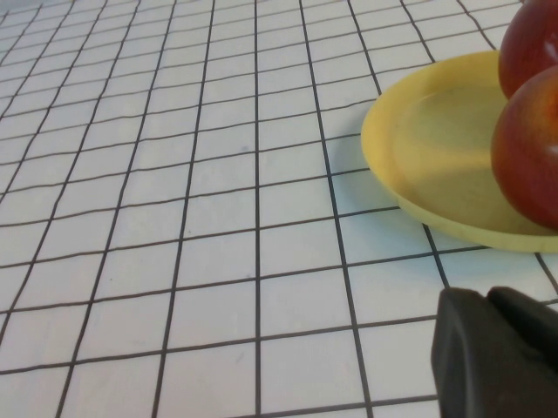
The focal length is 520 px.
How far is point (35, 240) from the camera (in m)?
0.366
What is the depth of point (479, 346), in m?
0.087
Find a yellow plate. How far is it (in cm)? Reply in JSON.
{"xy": [427, 131], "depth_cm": 35.6}
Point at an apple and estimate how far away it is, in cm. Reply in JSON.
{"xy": [524, 152], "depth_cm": 25.1}
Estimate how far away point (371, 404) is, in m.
0.232
